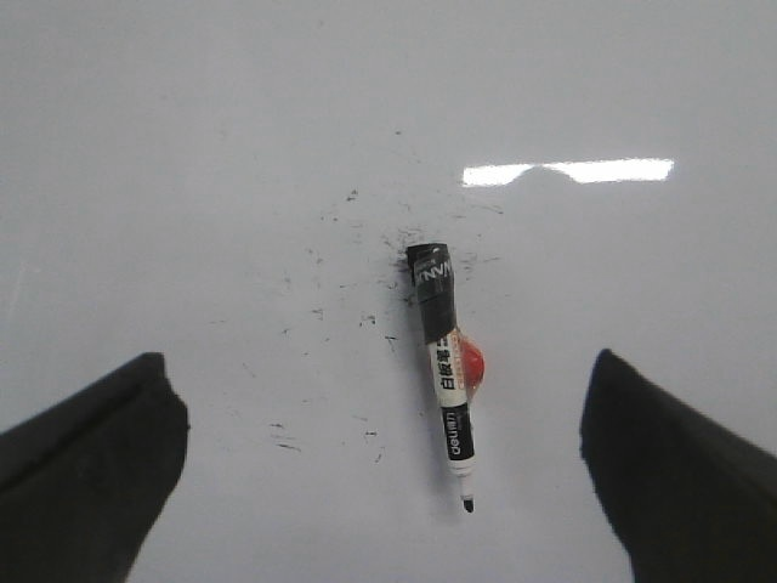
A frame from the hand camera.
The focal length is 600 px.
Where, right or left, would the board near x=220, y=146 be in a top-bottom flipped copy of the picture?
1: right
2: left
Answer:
2: left
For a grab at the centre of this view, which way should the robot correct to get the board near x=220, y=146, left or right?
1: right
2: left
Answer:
2: left
